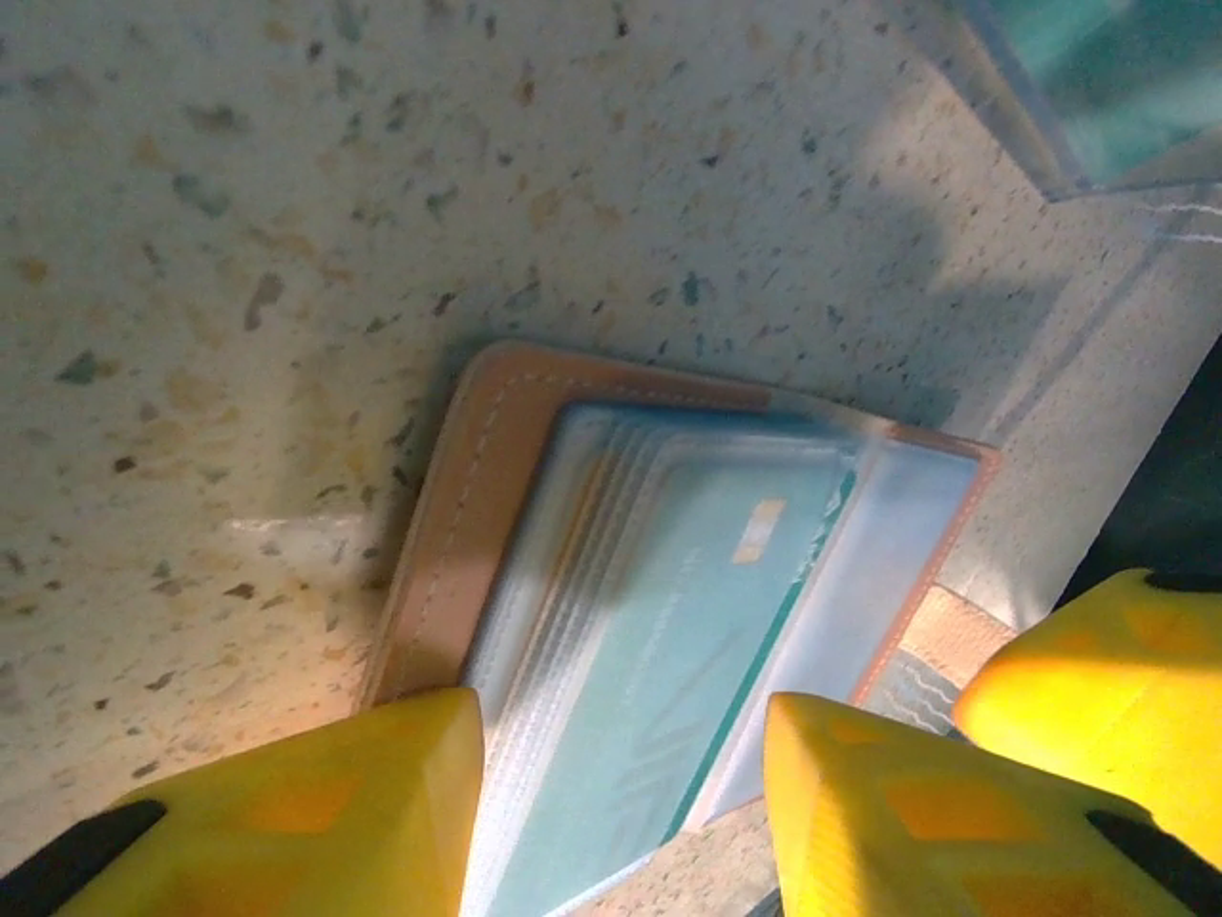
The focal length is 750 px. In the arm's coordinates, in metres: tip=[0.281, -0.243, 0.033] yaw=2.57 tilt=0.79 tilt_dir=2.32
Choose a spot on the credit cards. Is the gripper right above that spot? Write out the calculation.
Credit cards: pixel (669, 669)
Going straight down, the gripper lands at: (567, 681)
Offset right in the image ≈ 0.018 m
Offset up in the image ≈ -0.012 m
Image right, in the arm's axes = (cos(yaw), sin(yaw)) = (cos(2.57), sin(2.57)) = (-0.841, 0.541)
Image up, in the arm's axes = (-sin(yaw), cos(yaw)) = (-0.541, -0.841)
Move = offset right × image right + offset up × image up = 0.018 × (-0.841, 0.541) + (-0.012) × (-0.541, -0.841) = (-0.009, 0.020) m
New position = tip + move = (0.281, -0.243) + (-0.009, 0.020) = (0.272, -0.223) m
Distance to move = √((-0.009)² + 0.020²) = 0.022 m
Lined up (within 0.02 m)? 0.022 ≥ 0.02, so no
